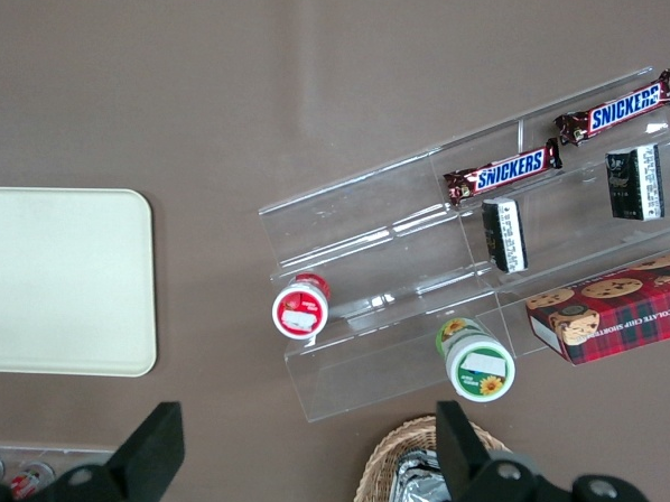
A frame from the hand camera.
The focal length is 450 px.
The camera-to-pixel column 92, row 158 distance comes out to 23 in.
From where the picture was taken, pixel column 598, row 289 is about 15 in away.
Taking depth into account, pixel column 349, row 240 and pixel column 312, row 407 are 8 in apart.
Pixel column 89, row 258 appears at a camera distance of 24 in.
